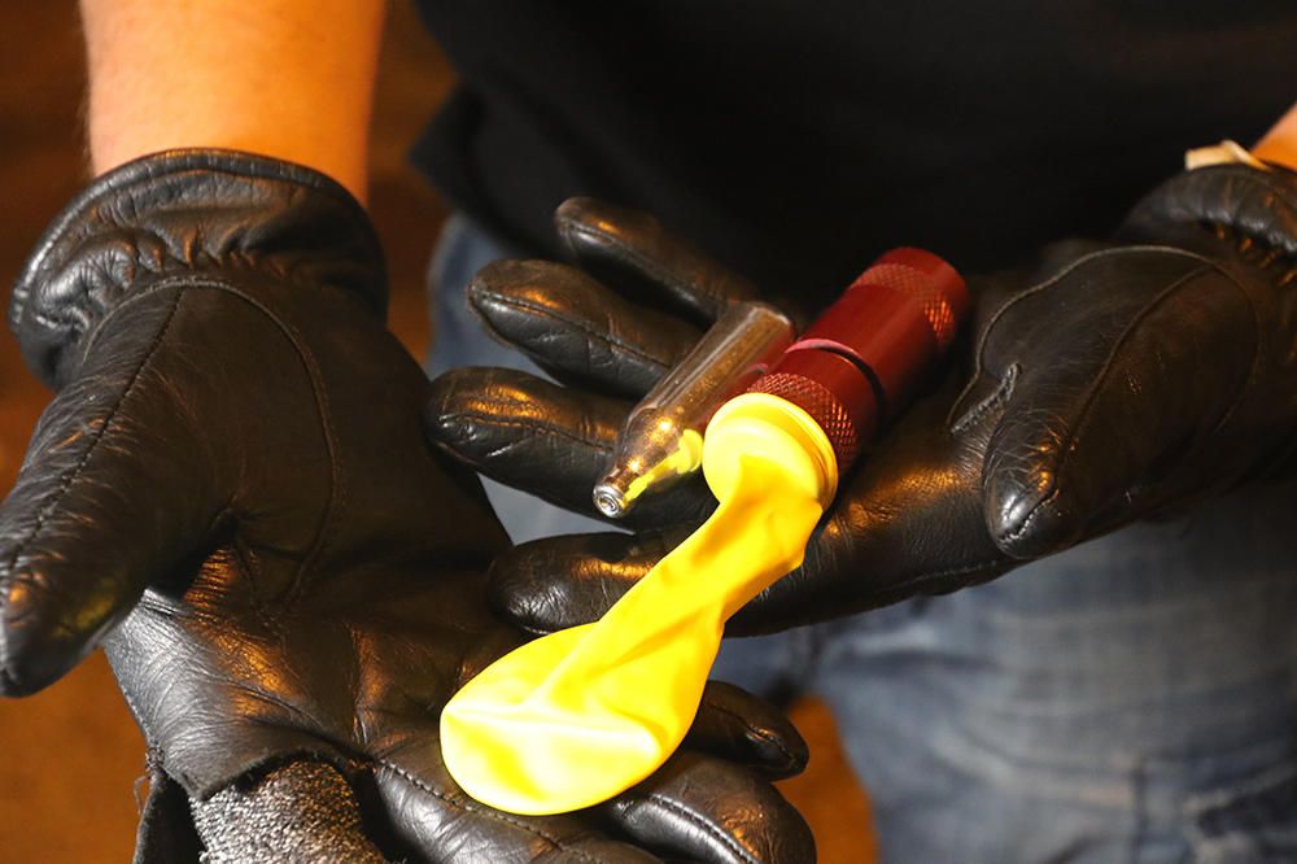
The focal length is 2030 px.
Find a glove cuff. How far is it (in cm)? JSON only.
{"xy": [188, 240], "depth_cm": 54.8}
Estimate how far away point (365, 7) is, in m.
0.635
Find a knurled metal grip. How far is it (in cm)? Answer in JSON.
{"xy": [870, 348], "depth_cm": 53.5}
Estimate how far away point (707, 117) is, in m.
0.665
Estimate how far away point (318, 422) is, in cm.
53.1
